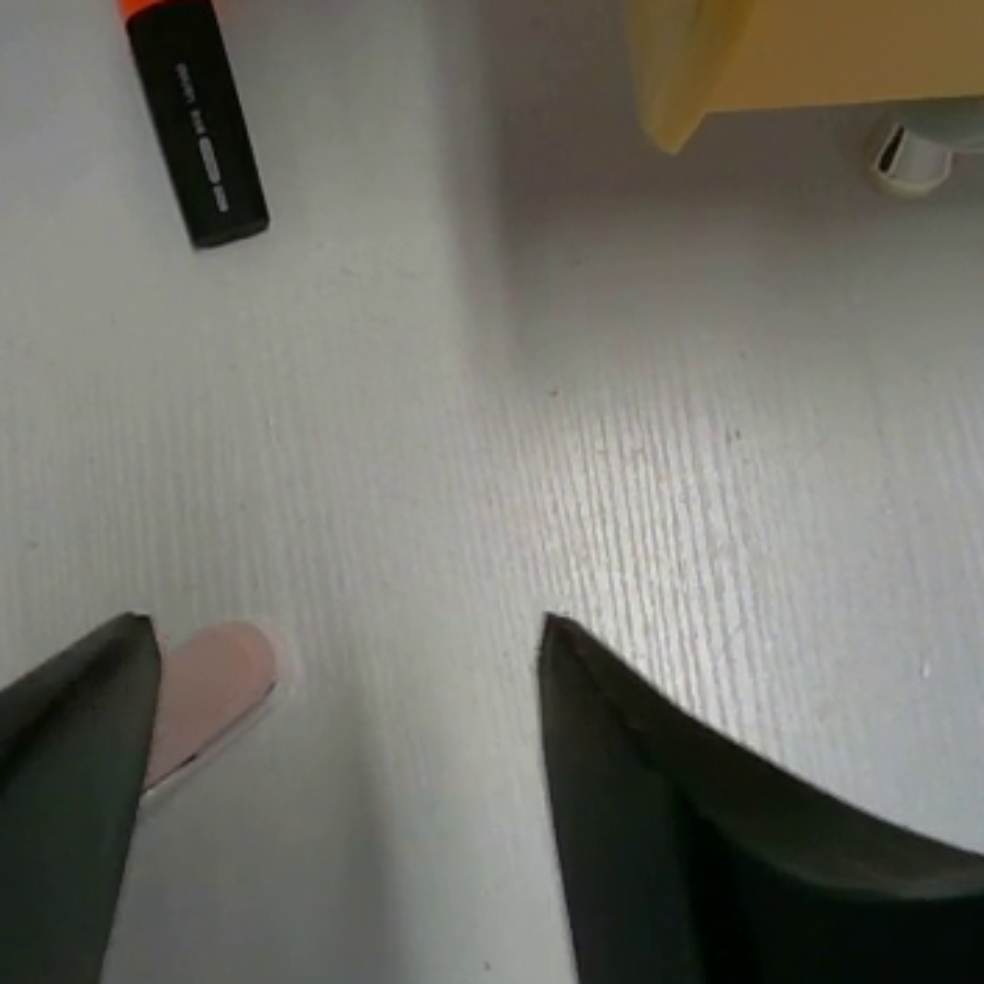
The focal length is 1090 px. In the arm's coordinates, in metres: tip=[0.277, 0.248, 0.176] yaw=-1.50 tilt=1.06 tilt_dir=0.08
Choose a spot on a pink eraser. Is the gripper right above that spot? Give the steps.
Pink eraser: at (220, 682)
Spot straight below the gripper: (389, 679)
Offset right in the image ≈ -0.040 m
Offset up in the image ≈ -0.001 m
Image right, in the arm's axes = (cos(yaw), sin(yaw)) = (cos(-1.50), sin(-1.50)) = (0.071, -0.997)
Image up, in the arm's axes = (-sin(yaw), cos(yaw)) = (0.997, 0.071)
Move = offset right · image right + offset up · image up = -0.040 · (0.071, -0.997) + (-0.001) · (0.997, 0.071) = (-0.004, 0.040) m
New position = tip + move = (0.277, 0.248) + (-0.004, 0.040) = (0.273, 0.288) m
Length of the move = √((-0.004)² + 0.040²) = 0.040 m
Lined up (within 0.02 m)? 0.040 ≥ 0.02, so no
